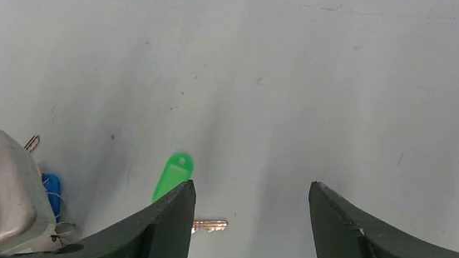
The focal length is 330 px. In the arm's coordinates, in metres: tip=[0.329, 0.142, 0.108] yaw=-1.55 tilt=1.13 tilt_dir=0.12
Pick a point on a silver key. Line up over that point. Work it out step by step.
Silver key: at (209, 225)
Spot straight below the gripper: (280, 204)
Gap right in the image ≈ -0.054 m
Gap up in the image ≈ -0.015 m
Image right, in the arm's axes = (cos(yaw), sin(yaw)) = (cos(-1.55), sin(-1.55)) = (0.021, -1.000)
Image up, in the arm's axes = (-sin(yaw), cos(yaw)) = (1.000, 0.021)
Move = gap right · image right + gap up · image up = -0.054 · (0.021, -1.000) + (-0.015) · (1.000, 0.021) = (-0.016, 0.054) m
Goal = tip + move = (0.329, 0.142) + (-0.016, 0.054) = (0.313, 0.196) m
Distance to move = √((-0.016)² + 0.054²) = 0.056 m
Lined up before moving (within 0.02 m)? 0.056 ≥ 0.02, so no
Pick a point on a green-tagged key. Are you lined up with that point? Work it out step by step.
Green-tagged key: at (179, 166)
Spot straight below the gripper: (280, 204)
Gap right in the image ≈ -0.078 m
Gap up in the image ≈ 0.031 m
Image right, in the arm's axes = (cos(yaw), sin(yaw)) = (cos(-1.55), sin(-1.55)) = (0.021, -1.000)
Image up, in the arm's axes = (-sin(yaw), cos(yaw)) = (1.000, 0.021)
Move = gap right · image right + gap up · image up = -0.078 · (0.021, -1.000) + 0.031 · (1.000, 0.021) = (0.029, 0.079) m
Goal = tip + move = (0.329, 0.142) + (0.029, 0.079) = (0.358, 0.221) m
Distance to move = √(0.029² + 0.079²) = 0.084 m
Lined up (within 0.02 m)? 0.084 ≥ 0.02, so no
